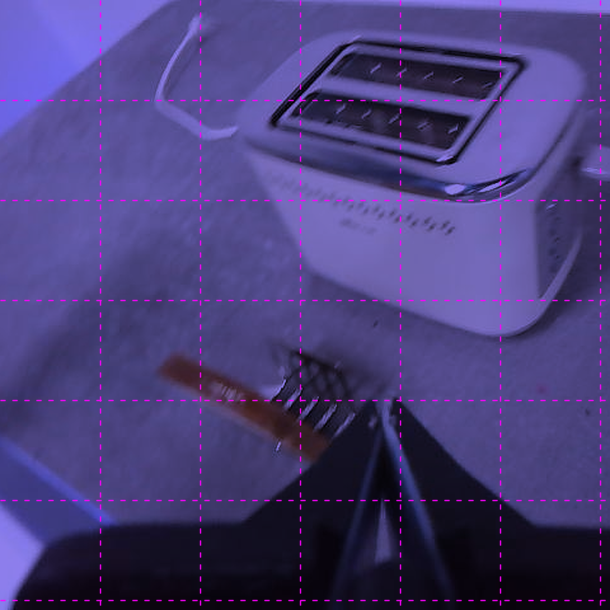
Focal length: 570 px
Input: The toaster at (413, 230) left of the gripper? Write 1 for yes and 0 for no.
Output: 0
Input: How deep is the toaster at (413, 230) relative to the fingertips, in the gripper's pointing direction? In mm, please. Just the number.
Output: 282
